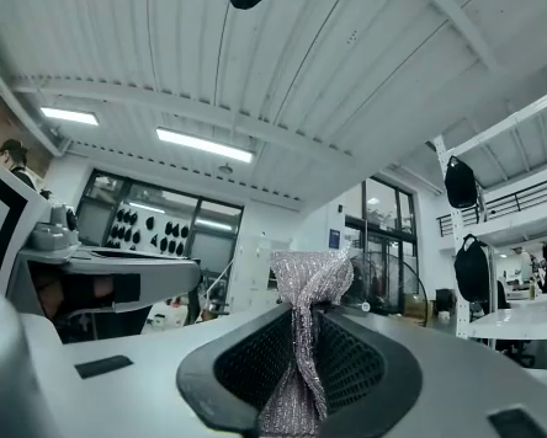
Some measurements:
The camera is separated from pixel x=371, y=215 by 178.2 in.
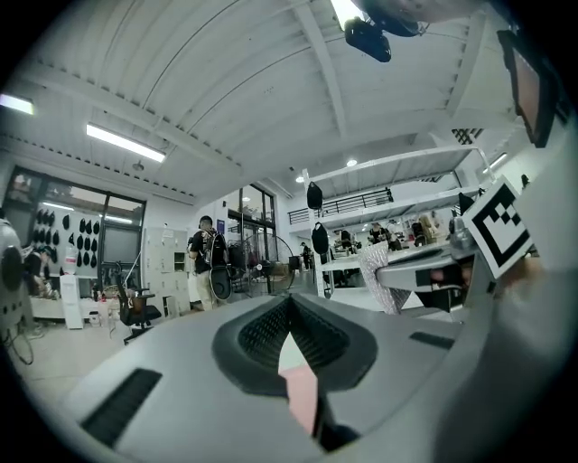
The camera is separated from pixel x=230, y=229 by 169.9 in.
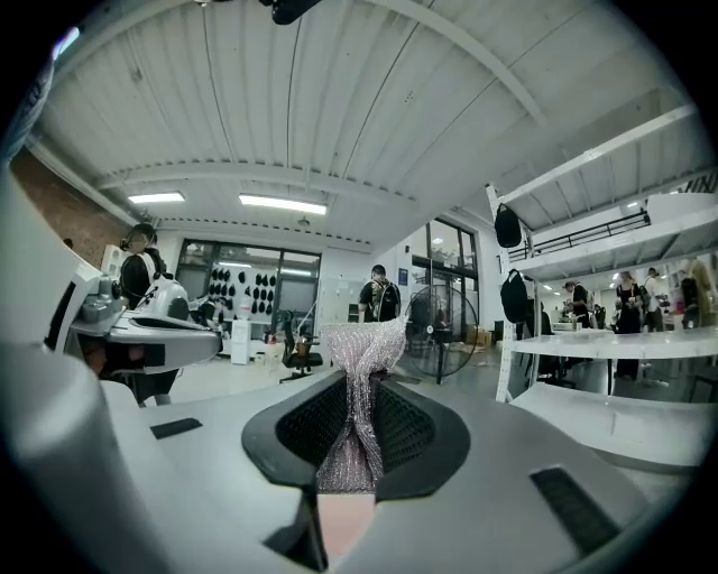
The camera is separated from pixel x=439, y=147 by 53.8 in.
